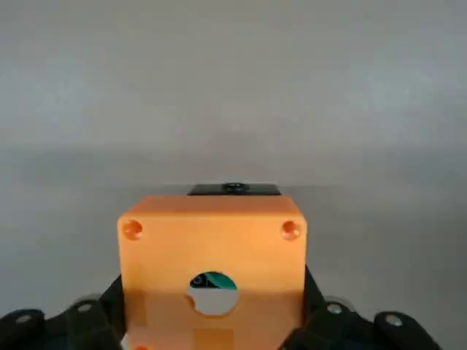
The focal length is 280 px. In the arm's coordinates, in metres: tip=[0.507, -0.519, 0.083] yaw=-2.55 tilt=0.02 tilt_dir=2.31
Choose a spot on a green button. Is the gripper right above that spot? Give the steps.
Green button: at (213, 281)
Spot straight below the gripper: (219, 270)
Error right in the picture ≈ -0.003 m
Error up in the picture ≈ -0.004 m
Picture right, in the arm's axes = (cos(yaw), sin(yaw)) = (cos(-2.55), sin(-2.55)) = (-0.830, -0.558)
Picture up, in the arm's axes = (-sin(yaw), cos(yaw)) = (0.558, -0.830)
Move = error right × picture right + error up × picture up = -0.003 × (-0.830, -0.558) + (-0.004) × (0.558, -0.830) = (0.000, 0.005) m
Goal = tip + move = (0.507, -0.519) + (0.000, 0.005) = (0.507, -0.514) m
Distance to move = √(0.000² + 0.005²) = 0.005 m
Lined up (within 0.02 m)? 0.005 < 0.02, so yes
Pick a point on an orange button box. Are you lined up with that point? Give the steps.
Orange button box: at (212, 251)
Spot straight below the gripper: (219, 270)
Error right in the picture ≈ 0.000 m
Error up in the picture ≈ 0.027 m
Picture right, in the arm's axes = (cos(yaw), sin(yaw)) = (cos(-2.55), sin(-2.55)) = (-0.830, -0.558)
Picture up, in the arm's axes = (-sin(yaw), cos(yaw)) = (0.558, -0.830)
Move = error right × picture right + error up × picture up = 0.000 × (-0.830, -0.558) + 0.027 × (0.558, -0.830) = (0.015, -0.022) m
Goal = tip + move = (0.507, -0.519) + (0.015, -0.022) = (0.522, -0.541) m
Distance to move = √(0.015² + (-0.022)²) = 0.027 m
Lined up (within 0.02 m)? 0.027 ≥ 0.02, so no
